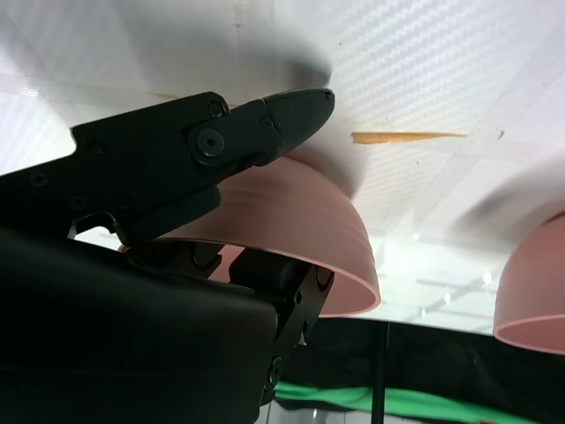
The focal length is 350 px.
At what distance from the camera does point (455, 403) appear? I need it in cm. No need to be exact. ~70 cm
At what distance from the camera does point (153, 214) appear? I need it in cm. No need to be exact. ~8 cm
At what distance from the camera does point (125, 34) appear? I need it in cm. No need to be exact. ~12 cm
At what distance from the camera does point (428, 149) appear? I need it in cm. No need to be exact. ~15 cm
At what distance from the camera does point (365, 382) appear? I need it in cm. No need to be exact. ~74 cm
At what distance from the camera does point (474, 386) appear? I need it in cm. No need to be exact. ~69 cm
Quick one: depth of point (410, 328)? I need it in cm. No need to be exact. ~77 cm
